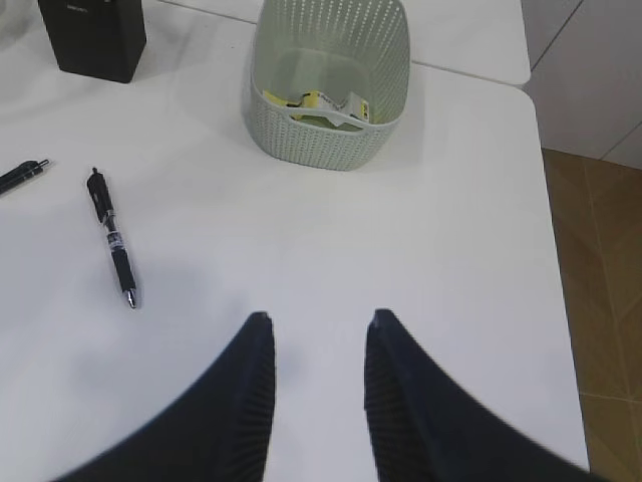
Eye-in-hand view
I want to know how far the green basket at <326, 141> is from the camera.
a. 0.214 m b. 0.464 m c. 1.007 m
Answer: b. 0.464 m
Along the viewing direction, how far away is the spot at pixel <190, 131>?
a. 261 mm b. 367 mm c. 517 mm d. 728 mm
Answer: c. 517 mm
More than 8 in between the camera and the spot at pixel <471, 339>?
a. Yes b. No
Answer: a. Yes
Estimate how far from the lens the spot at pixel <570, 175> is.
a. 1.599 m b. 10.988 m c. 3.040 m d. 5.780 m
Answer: a. 1.599 m
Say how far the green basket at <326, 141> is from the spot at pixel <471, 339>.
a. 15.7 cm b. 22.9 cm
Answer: b. 22.9 cm
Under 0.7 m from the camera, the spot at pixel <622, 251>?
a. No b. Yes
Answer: a. No
